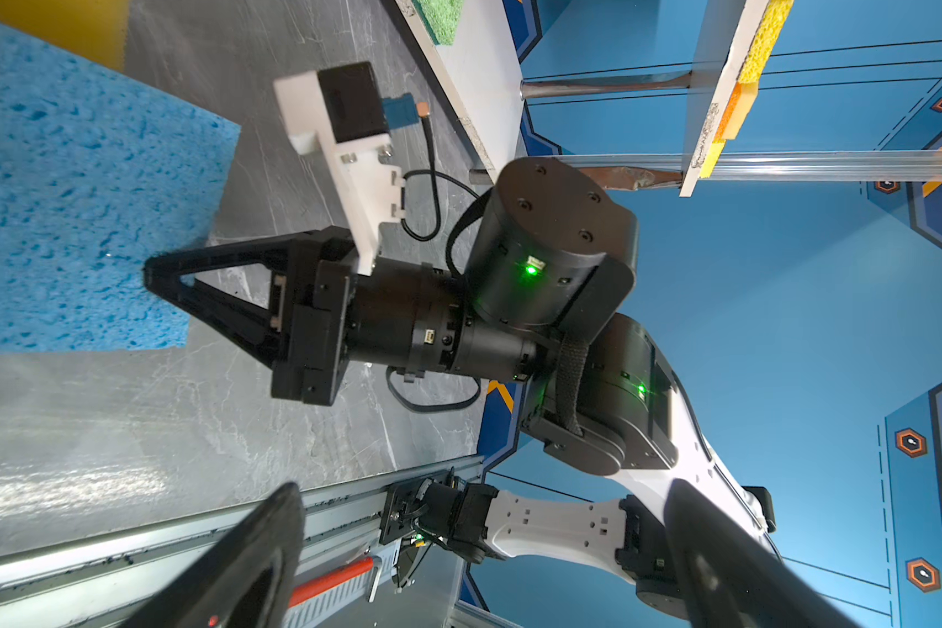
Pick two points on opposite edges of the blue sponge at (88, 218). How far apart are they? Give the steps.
Actual size ≈ 11.9 cm
Edge pixels: (67, 350), (113, 72)
Size in the image = √((113 - 67)² + (350 - 72)²) = 282 px
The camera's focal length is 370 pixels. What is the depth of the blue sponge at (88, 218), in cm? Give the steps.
Distance = focal length · actual size / size in the image = 370 · 11.9 / 282 = 15.6 cm
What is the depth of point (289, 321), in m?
0.168
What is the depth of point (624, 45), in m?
0.691
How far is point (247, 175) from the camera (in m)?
0.276
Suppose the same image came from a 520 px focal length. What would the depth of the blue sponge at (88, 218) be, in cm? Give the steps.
Distance = focal length · actual size / size in the image = 520 · 11.9 / 282 = 21.9 cm
